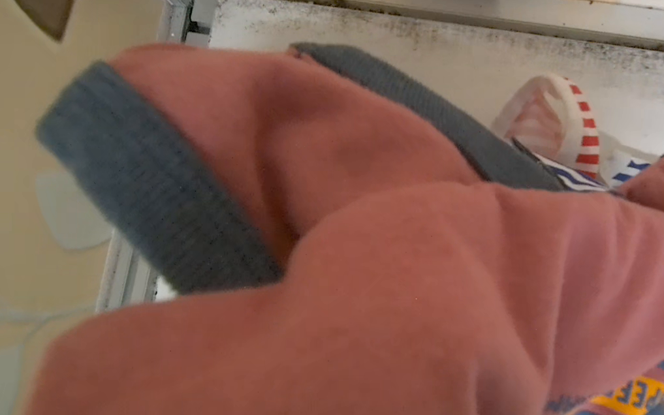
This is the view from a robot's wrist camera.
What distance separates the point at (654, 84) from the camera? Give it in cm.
Looks like 23.6cm.

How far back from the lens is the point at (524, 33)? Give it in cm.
I'd say 26.2cm.

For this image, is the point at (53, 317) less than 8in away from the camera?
No.

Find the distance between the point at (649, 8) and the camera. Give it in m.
Maybe 0.256m.

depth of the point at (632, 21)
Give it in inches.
10.2in from the camera.

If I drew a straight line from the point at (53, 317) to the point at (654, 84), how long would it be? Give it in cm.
Close to 41.8cm.

